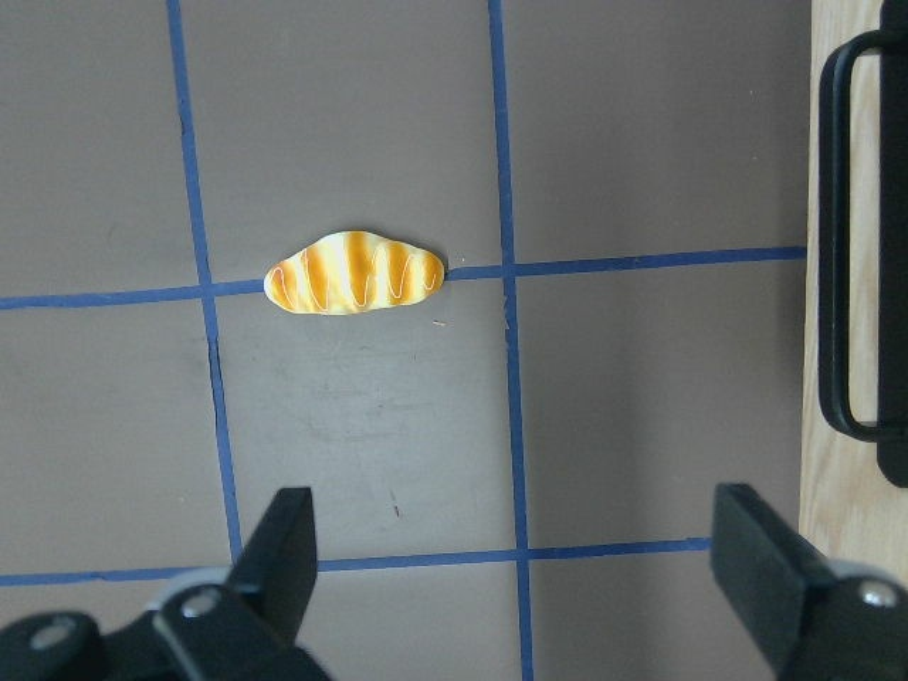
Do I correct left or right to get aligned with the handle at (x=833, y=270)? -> right
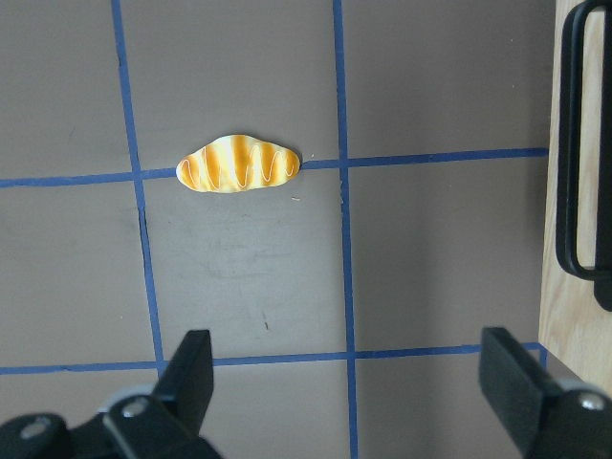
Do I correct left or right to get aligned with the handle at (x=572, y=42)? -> right
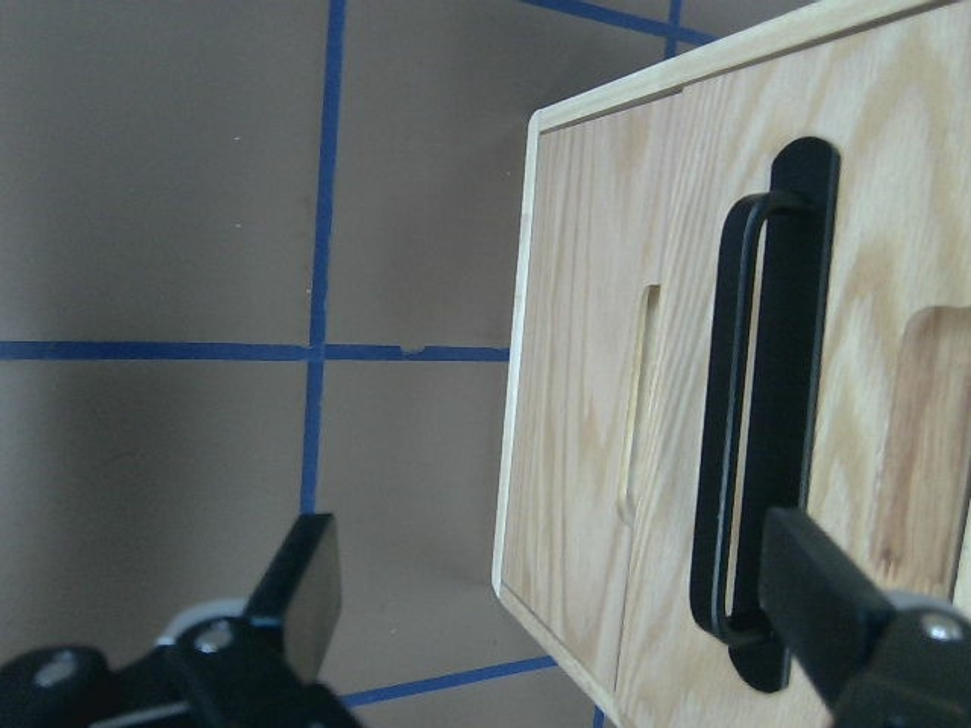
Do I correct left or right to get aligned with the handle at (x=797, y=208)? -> right
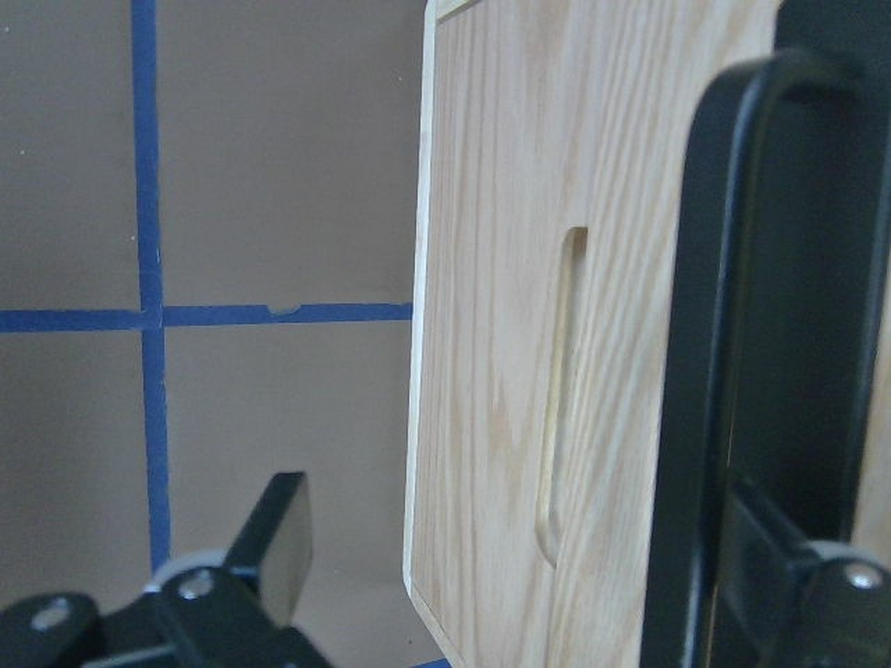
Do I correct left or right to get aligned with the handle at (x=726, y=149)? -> right
